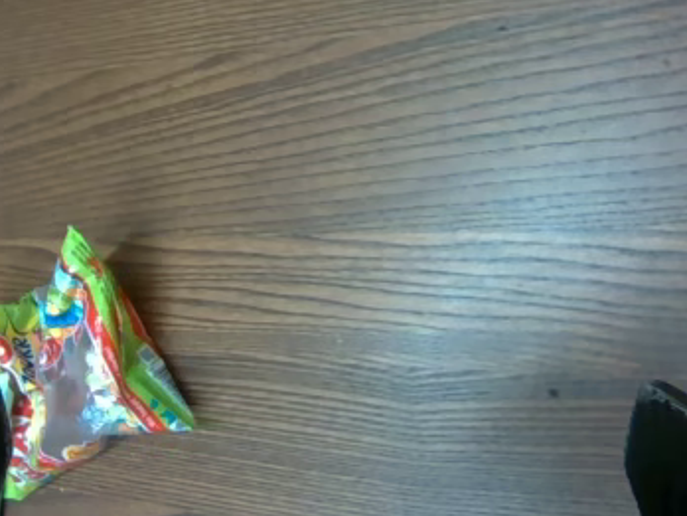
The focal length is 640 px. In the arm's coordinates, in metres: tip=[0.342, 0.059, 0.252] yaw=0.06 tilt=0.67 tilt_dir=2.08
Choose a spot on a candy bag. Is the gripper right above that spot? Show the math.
Candy bag: at (68, 341)
Where the gripper would land: (479, 323)
Gap right in the image ≈ -0.229 m
Gap up in the image ≈ -0.013 m
Image right, in the arm's axes = (cos(yaw), sin(yaw)) = (cos(0.06), sin(0.06)) = (0.998, 0.060)
Image up, in the arm's axes = (-sin(yaw), cos(yaw)) = (-0.060, 0.998)
Move = gap right × image right + gap up × image up = -0.229 × (0.998, 0.060) + (-0.013) × (-0.060, 0.998) = (-0.228, -0.027) m
Goal = tip + move = (0.342, 0.059) + (-0.228, -0.027) = (0.114, 0.032) m
Length of the move = √((-0.228)² + (-0.027)²) = 0.230 m
Lined up (within 0.02 m)? 0.230 ≥ 0.02, so no
